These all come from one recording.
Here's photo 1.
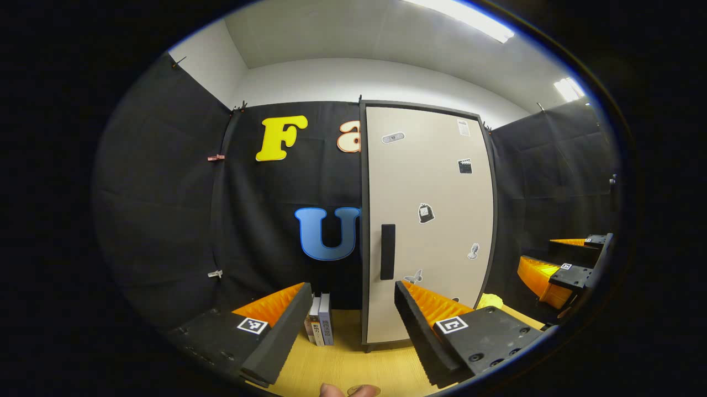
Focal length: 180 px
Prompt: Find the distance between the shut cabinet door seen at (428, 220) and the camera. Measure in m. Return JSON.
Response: {"estimate_m": 0.395}

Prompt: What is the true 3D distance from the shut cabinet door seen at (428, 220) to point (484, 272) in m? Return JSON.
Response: {"estimate_m": 0.285}

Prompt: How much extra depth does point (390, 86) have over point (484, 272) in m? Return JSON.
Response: {"estimate_m": 0.572}

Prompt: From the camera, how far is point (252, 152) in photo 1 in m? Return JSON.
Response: {"estimate_m": 0.844}

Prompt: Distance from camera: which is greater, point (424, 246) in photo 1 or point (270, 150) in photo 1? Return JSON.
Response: {"estimate": "point (270, 150) in photo 1"}

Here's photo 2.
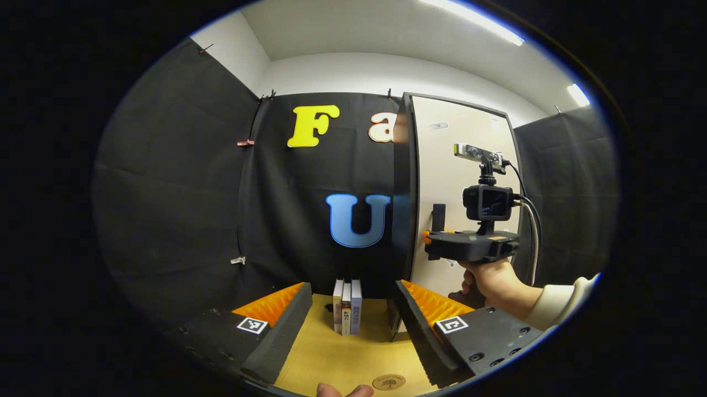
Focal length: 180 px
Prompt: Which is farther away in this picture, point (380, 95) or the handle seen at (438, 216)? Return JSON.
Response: {"estimate": "point (380, 95)"}

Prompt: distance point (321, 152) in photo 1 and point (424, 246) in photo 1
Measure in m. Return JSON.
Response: {"estimate_m": 0.733}

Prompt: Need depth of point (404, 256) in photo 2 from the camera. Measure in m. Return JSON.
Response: {"estimate_m": 0.425}

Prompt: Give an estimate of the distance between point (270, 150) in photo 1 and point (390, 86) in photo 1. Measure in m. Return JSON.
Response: {"estimate_m": 0.916}

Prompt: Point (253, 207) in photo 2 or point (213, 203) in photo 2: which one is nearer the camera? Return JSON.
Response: {"estimate": "point (213, 203) in photo 2"}

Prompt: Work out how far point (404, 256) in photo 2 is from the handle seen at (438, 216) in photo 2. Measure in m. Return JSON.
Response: {"estimate_m": 0.146}

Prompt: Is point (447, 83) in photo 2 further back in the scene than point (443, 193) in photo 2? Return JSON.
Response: {"estimate": true}

